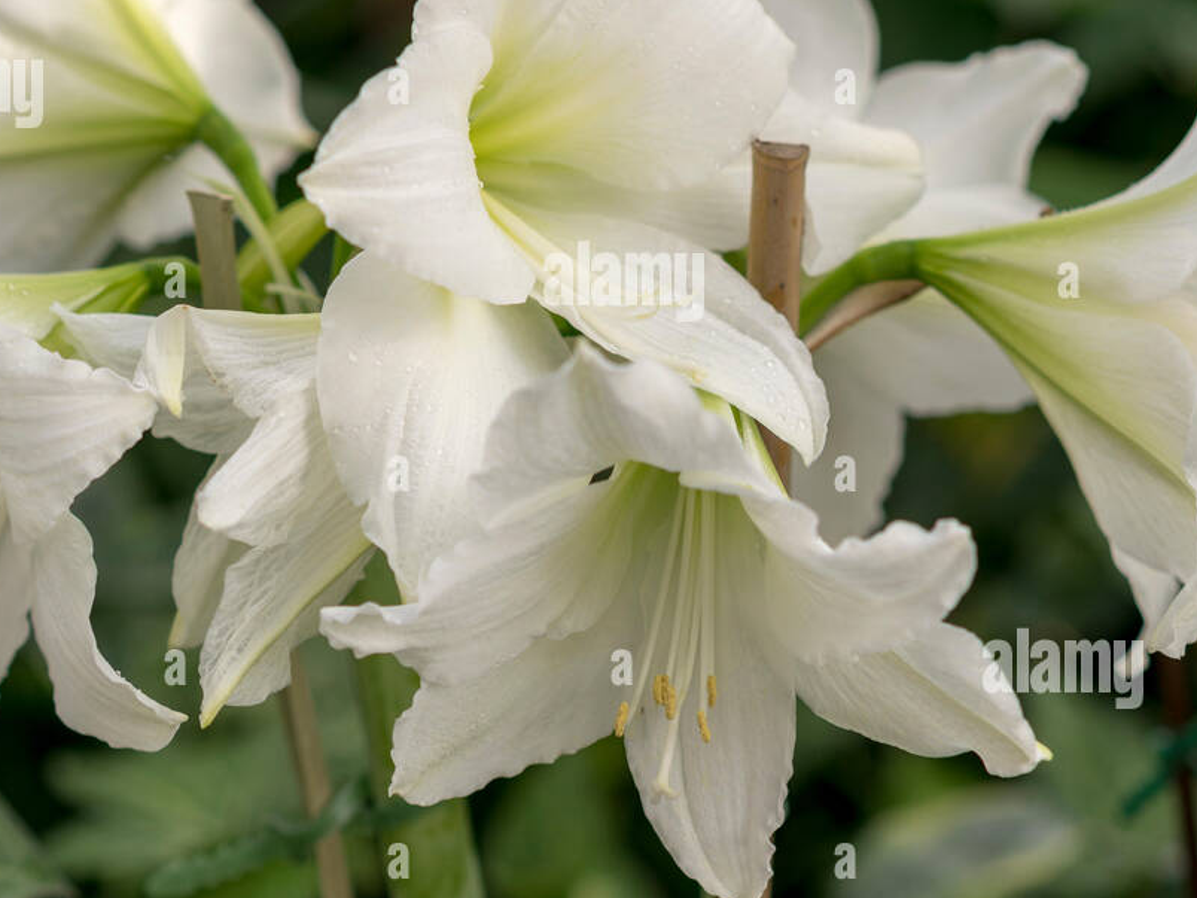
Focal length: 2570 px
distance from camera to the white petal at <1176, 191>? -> Approximately 65.4 cm.
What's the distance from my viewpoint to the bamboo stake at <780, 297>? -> Approximately 67.3 cm.
